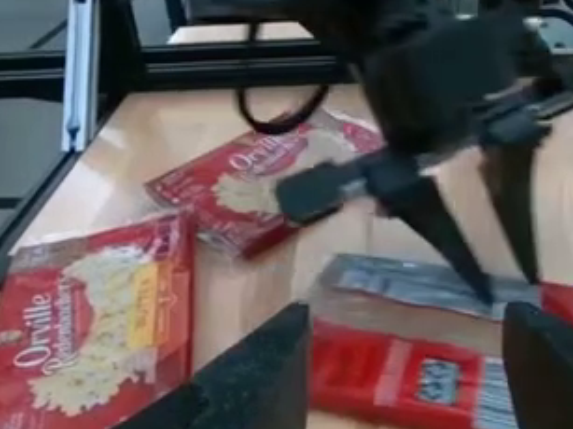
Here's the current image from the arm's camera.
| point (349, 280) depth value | 325 mm |
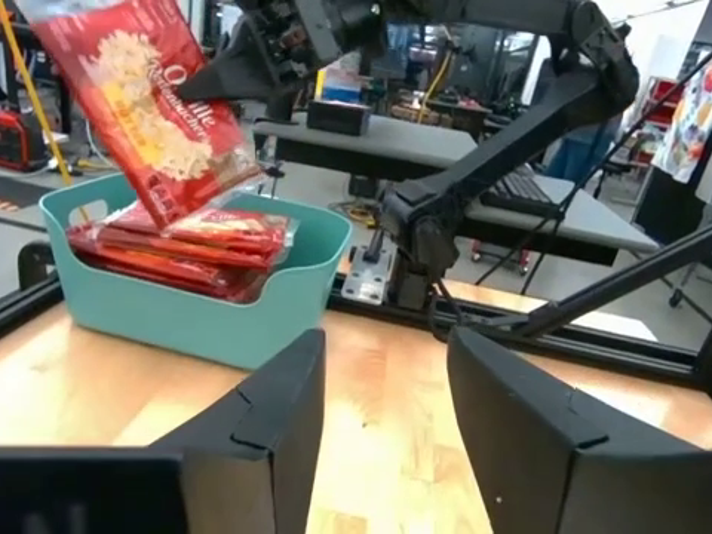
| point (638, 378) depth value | 563 mm |
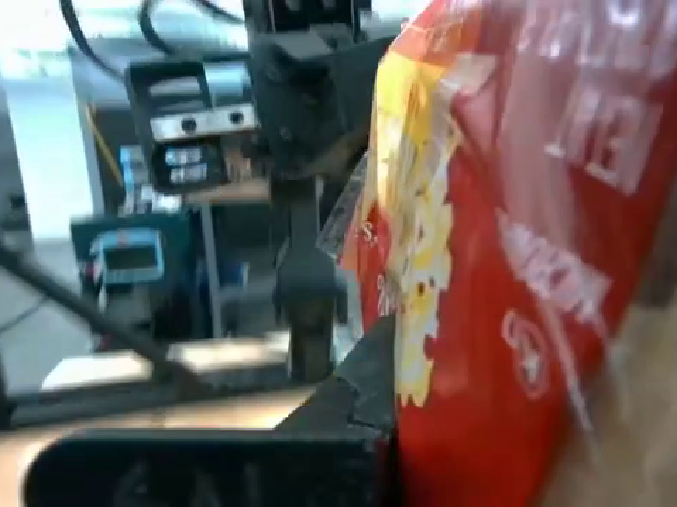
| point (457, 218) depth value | 69 mm |
